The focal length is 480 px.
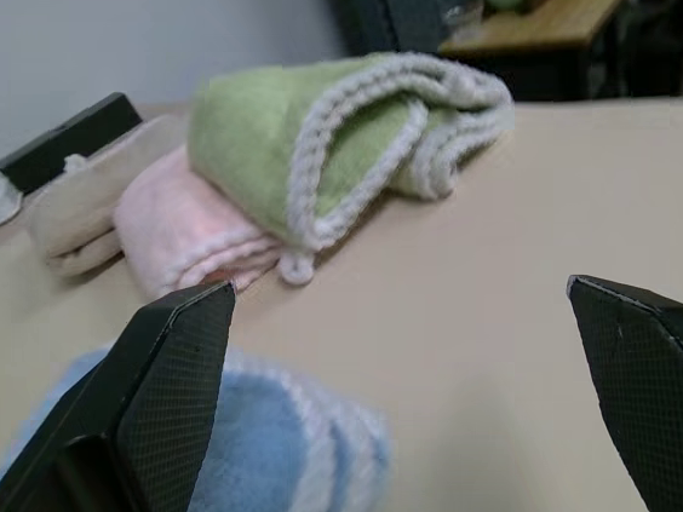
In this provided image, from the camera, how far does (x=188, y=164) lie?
323 millimetres

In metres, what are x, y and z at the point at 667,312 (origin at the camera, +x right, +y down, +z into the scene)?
(0.050, 0.009, 0.072)

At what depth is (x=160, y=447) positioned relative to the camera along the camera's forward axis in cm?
6.7

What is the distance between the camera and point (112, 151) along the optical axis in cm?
41.1

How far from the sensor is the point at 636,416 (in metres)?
0.076

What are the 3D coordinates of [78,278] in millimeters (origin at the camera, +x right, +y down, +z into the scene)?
(-201, 18, 368)

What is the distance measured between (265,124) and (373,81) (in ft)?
0.206

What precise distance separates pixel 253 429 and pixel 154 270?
166 millimetres

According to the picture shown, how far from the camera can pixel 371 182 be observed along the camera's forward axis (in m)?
0.261

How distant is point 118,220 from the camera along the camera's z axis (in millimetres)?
323

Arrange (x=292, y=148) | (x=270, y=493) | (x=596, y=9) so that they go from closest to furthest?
(x=270, y=493) → (x=292, y=148) → (x=596, y=9)

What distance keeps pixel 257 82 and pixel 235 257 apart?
11.5 cm

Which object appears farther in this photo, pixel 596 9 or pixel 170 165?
pixel 596 9

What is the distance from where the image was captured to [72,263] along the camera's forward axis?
13.09 inches

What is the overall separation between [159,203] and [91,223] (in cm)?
7.8

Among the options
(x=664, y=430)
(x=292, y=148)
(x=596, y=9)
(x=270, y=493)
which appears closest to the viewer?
(x=664, y=430)

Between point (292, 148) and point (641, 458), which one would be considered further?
point (292, 148)

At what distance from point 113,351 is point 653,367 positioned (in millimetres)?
80

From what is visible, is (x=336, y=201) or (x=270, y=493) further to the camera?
(x=336, y=201)

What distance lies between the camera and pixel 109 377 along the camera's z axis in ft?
0.210

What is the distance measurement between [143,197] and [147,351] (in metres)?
0.276

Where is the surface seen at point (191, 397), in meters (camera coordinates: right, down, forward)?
(-0.024, 0.023, 0.078)

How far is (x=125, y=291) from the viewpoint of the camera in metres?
0.332
